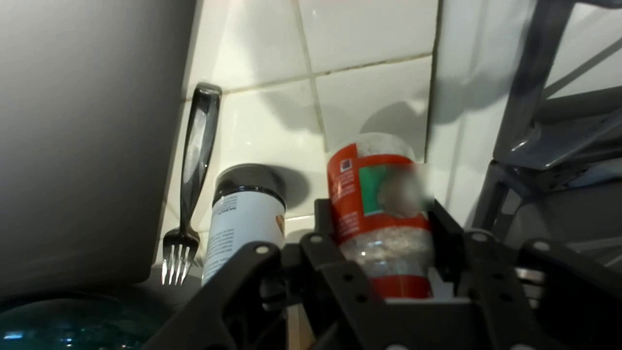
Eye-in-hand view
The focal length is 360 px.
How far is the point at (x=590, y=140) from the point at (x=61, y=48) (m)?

0.258 m or so.

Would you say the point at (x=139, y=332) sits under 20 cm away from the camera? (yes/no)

no

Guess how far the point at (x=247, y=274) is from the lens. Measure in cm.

Around 10.5 cm.

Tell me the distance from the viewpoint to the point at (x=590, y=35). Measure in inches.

Around 7.8 in.

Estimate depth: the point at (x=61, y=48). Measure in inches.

5.2 in, roughly.

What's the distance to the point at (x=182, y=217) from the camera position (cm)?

The camera is 23.2 cm from the point at (x=182, y=217).

